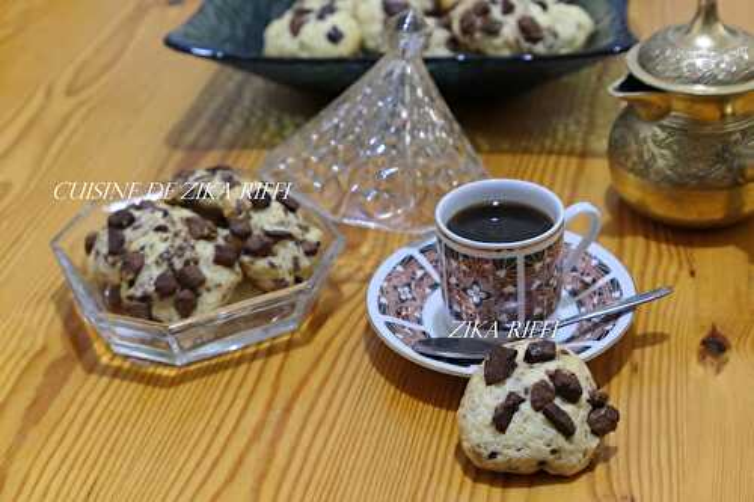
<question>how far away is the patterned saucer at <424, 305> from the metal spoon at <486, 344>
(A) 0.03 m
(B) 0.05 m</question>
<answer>(B)</answer>
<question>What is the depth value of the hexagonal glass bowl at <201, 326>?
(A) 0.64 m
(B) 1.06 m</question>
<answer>(A)</answer>
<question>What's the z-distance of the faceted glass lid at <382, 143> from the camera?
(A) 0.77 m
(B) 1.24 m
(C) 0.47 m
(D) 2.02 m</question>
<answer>(A)</answer>
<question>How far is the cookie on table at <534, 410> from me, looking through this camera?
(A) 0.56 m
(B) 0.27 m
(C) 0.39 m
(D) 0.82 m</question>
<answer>(A)</answer>
